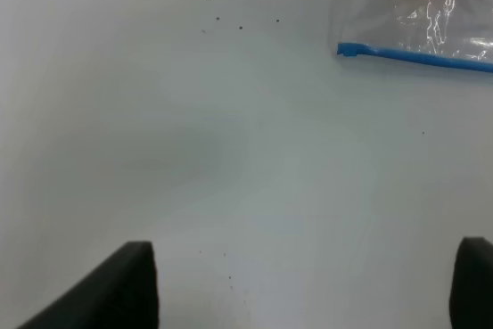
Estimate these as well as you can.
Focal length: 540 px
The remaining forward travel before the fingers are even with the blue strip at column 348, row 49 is 35 cm.
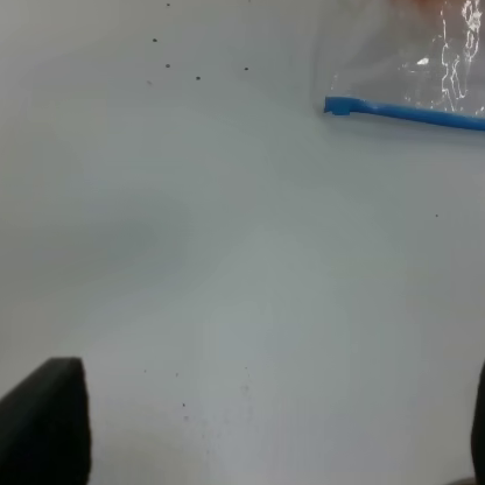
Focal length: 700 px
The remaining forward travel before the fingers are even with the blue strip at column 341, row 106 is 35 cm.
